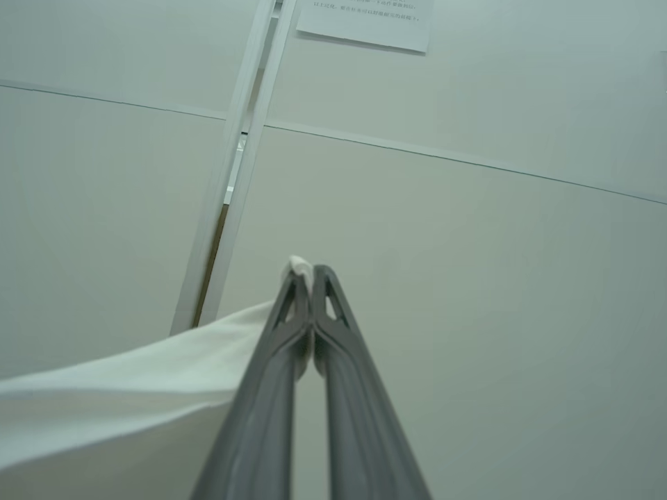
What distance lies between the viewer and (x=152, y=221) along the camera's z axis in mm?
672

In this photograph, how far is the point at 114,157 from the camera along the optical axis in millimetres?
688

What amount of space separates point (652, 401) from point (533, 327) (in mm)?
286

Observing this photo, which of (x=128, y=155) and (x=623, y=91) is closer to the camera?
(x=128, y=155)

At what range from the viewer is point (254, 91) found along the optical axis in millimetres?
760

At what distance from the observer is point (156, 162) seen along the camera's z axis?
27.36 inches

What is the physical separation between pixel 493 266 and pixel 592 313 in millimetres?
223

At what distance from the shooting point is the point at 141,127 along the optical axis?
27.76 inches

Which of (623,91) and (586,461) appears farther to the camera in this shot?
(623,91)

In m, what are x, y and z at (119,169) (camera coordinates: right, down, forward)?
(-0.455, -0.171, 0.684)

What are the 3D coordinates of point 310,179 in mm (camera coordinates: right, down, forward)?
(-49, -150, 730)

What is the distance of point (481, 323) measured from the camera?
2.335ft

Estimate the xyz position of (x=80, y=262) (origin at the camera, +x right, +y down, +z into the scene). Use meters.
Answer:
(-0.511, 0.027, 0.644)

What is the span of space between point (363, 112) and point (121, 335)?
68.9cm

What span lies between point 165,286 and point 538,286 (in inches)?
29.90

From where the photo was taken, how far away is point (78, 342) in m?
0.619

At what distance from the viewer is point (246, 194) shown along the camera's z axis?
0.708 meters

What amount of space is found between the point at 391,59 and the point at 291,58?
23.3cm

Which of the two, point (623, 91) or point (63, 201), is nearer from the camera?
point (63, 201)

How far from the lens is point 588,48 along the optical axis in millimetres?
878

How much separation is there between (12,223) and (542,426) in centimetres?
114.7
